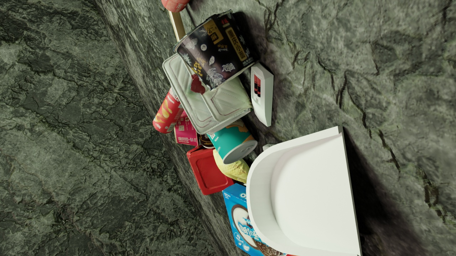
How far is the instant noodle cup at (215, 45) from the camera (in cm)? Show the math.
Edge pixels: (174, 52), (231, 10)
Real size across the line of sight: about 13.7 cm
Size in the image = sqrt((231 - 174)^2 + (52 - 10)^2) = 71 px
Focal length: about 330 px
Depth = focal length * real size / size in the image = 330 * 13.7 / 71 = 63.7 cm
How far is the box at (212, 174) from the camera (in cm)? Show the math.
Edge pixels: (194, 148), (220, 191)
Real size across the line of sight: about 17.6 cm
Size in the image = sqrt((220 - 194)^2 + (191 - 148)^2) = 50 px
Depth = focal length * real size / size in the image = 330 * 17.6 / 50 = 116.2 cm
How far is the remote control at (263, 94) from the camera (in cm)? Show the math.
Edge pixels: (262, 65), (262, 122)
Real size across the line of sight: about 11.6 cm
Size in the image = 122 - 65 = 57 px
Depth = focal length * real size / size in the image = 330 * 11.6 / 57 = 67.2 cm
